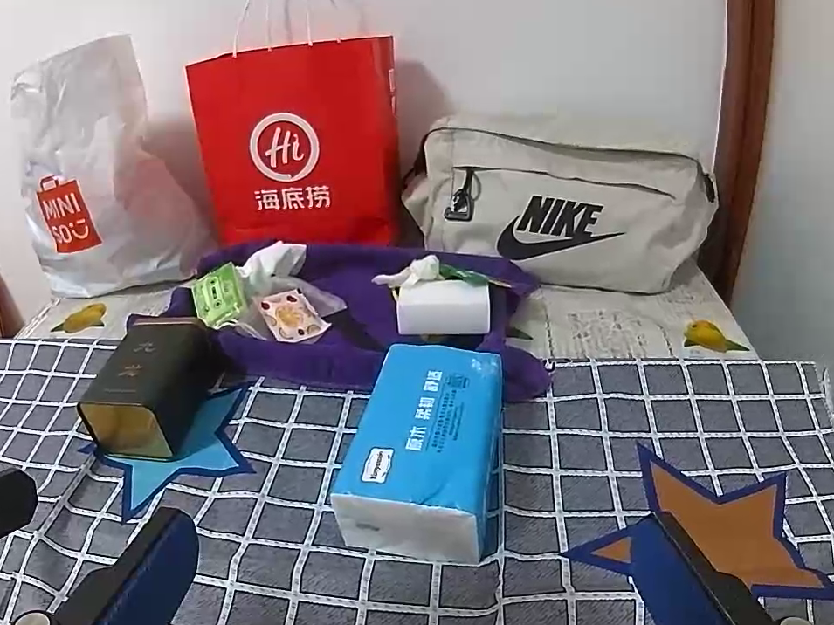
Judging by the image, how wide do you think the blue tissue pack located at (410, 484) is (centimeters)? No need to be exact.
9 centimeters

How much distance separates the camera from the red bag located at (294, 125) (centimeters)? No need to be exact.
56 centimeters

